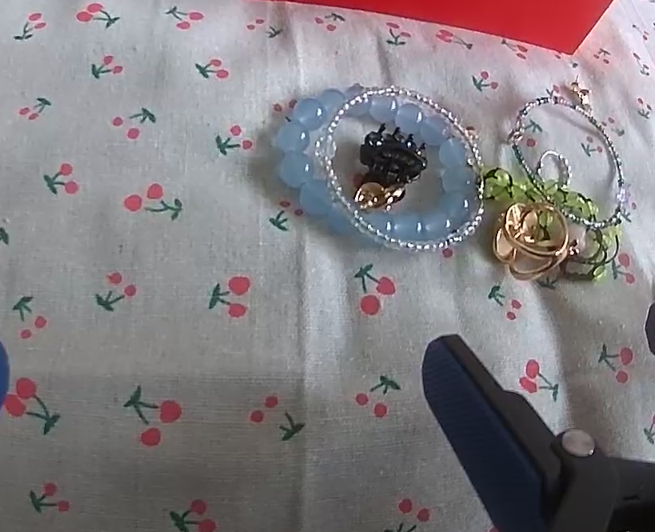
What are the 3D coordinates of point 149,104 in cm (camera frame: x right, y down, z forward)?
(-6.1, -5.6, 15.7)

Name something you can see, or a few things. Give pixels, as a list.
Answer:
- thin bead bracelet [565,147]
- blue bead bracelet [317,202]

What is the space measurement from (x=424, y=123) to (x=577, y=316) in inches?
3.63

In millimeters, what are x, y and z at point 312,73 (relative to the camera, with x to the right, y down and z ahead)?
(-4, -73, 178)

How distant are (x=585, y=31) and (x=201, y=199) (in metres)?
0.20

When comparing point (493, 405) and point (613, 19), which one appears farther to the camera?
point (613, 19)

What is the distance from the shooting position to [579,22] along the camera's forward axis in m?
0.20

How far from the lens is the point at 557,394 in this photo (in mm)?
151

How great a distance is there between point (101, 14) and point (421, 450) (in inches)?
7.69

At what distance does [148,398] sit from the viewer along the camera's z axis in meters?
0.13

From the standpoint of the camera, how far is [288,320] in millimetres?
144

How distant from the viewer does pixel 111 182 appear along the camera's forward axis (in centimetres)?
14.7

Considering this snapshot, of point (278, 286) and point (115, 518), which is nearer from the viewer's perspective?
point (115, 518)

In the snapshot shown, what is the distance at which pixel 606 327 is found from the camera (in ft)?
0.53

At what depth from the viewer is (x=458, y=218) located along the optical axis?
168 millimetres

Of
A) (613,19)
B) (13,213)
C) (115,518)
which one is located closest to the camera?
(115,518)

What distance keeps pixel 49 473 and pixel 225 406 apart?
5.4 centimetres

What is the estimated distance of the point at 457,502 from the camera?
130 millimetres
